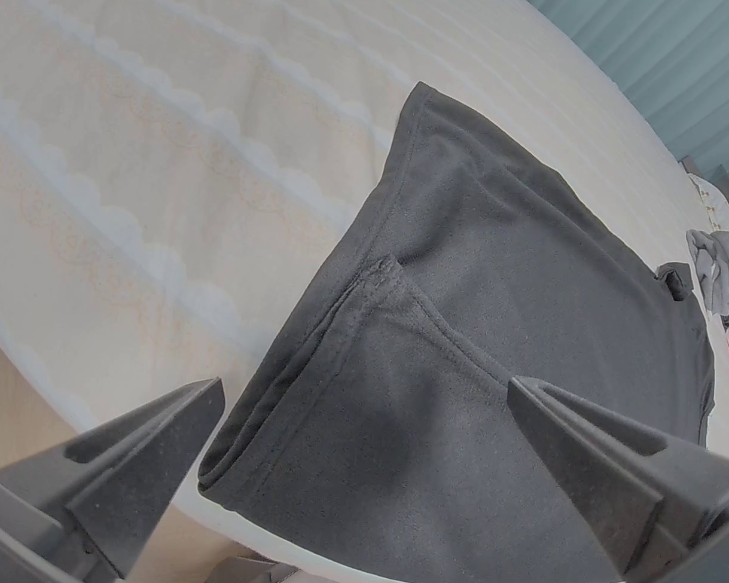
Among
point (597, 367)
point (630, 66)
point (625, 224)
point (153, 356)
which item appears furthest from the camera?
point (630, 66)

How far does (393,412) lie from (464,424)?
0.136 feet

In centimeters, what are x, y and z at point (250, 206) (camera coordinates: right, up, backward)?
(-5.7, 4.1, -14.4)

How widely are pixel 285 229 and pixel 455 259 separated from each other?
99 mm

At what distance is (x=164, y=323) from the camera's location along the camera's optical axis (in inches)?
4.58

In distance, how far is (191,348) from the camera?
0.390 ft

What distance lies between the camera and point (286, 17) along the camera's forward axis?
0.194m

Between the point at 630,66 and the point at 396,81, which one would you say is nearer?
the point at 396,81

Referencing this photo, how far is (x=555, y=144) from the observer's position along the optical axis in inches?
12.03

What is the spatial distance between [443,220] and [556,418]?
0.135 meters

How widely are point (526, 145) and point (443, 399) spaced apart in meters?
0.267

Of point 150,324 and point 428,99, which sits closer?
point 150,324

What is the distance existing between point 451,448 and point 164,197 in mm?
182

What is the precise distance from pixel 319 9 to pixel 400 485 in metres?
0.362

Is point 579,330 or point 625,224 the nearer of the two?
point 579,330

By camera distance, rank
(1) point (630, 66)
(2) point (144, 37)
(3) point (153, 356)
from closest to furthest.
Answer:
(3) point (153, 356)
(2) point (144, 37)
(1) point (630, 66)

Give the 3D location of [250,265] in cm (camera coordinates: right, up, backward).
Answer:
(-5.2, 1.1, -13.8)

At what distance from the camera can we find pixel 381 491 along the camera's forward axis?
0.127 meters

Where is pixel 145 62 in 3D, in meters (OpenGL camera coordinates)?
(-0.139, 0.136, -0.134)

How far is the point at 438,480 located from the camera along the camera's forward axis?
0.452ft

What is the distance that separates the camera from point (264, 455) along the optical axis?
0.114 m

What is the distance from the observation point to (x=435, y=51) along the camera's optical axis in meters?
0.264

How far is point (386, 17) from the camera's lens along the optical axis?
25.3cm
